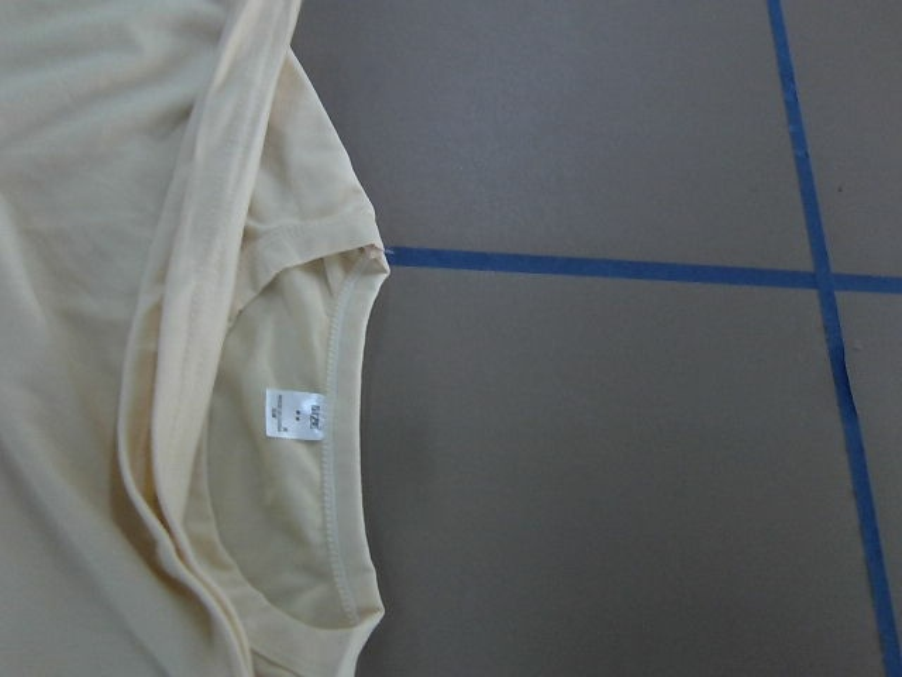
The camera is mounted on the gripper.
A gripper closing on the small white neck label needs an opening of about 2.4 centimetres.
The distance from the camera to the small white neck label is 28.1 centimetres.
